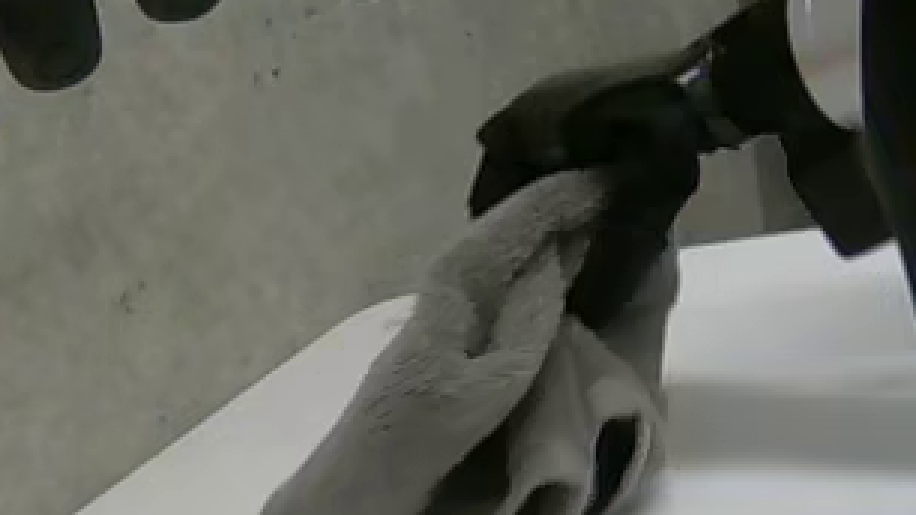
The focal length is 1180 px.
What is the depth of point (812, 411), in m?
0.536
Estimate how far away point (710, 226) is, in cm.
157.0
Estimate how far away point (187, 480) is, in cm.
76.7
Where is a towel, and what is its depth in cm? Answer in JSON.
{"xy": [501, 429], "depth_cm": 48.3}
